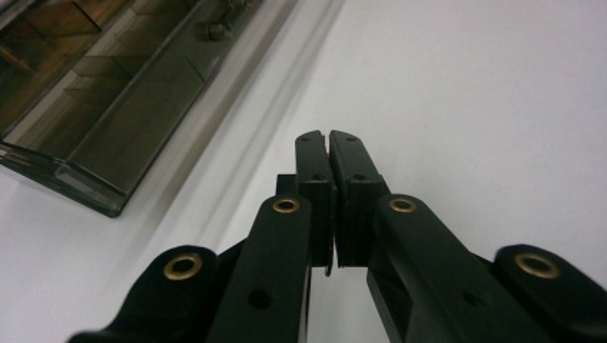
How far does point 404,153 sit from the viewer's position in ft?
0.496

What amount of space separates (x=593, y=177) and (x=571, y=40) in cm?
7.9

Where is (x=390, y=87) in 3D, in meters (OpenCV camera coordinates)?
(0.049, -0.048, 0.176)

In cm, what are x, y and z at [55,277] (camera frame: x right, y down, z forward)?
(-14.9, 6.4, 18.4)

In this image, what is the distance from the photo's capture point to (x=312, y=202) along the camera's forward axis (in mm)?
86

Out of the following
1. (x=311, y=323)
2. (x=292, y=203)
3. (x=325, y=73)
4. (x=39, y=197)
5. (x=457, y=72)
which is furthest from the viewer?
(x=39, y=197)

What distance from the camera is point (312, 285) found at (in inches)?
5.19

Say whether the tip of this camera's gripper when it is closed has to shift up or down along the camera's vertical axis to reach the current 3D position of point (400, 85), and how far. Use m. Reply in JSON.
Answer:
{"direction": "up", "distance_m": 0.051}

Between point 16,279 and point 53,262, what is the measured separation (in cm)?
2.8

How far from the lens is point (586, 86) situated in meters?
0.139

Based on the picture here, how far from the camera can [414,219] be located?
0.070 metres

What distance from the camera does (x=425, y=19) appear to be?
196 mm

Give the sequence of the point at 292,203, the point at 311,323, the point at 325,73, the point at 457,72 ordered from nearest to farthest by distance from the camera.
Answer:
the point at 292,203 < the point at 311,323 < the point at 457,72 < the point at 325,73

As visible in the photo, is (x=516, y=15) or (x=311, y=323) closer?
(x=311, y=323)

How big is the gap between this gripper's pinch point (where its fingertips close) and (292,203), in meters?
0.036

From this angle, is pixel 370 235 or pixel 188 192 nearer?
pixel 370 235

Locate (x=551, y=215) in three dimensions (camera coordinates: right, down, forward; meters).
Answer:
(0.094, 0.016, 0.117)

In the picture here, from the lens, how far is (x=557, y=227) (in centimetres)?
11.4

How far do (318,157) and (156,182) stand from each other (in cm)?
14.2

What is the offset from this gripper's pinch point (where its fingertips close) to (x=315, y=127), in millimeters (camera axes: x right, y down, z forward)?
(-3, -27, 67)

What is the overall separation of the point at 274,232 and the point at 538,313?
49mm

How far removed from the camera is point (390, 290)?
75mm

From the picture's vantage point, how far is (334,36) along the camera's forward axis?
0.712ft

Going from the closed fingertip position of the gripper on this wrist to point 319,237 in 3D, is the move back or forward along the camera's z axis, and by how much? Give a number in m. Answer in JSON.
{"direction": "back", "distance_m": 0.025}

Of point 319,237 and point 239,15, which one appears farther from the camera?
point 239,15

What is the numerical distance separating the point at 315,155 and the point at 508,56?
131 mm

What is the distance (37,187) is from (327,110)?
9.16 inches
